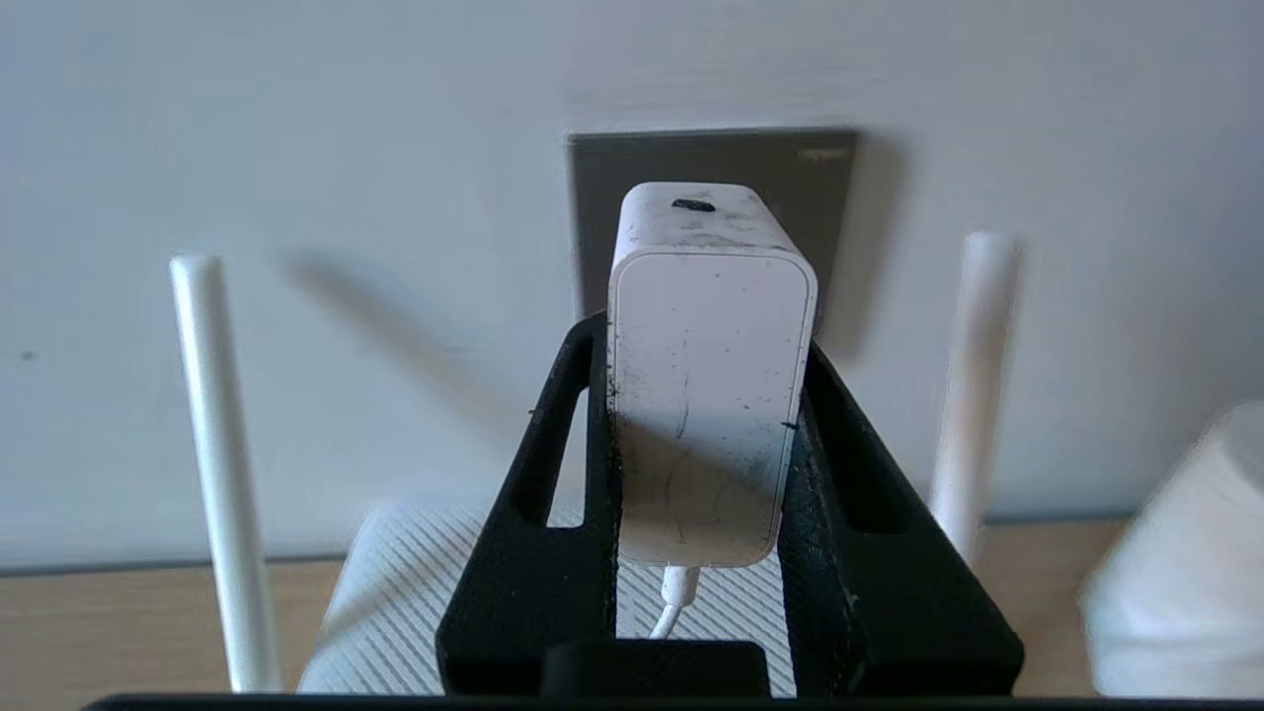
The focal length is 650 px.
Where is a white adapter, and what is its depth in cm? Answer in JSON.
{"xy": [713, 279], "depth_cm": 9.0}
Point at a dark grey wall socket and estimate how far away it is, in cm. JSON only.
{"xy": [787, 161], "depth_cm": 19.6}
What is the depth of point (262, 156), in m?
0.192
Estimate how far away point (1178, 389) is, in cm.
27.7
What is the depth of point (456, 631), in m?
0.065
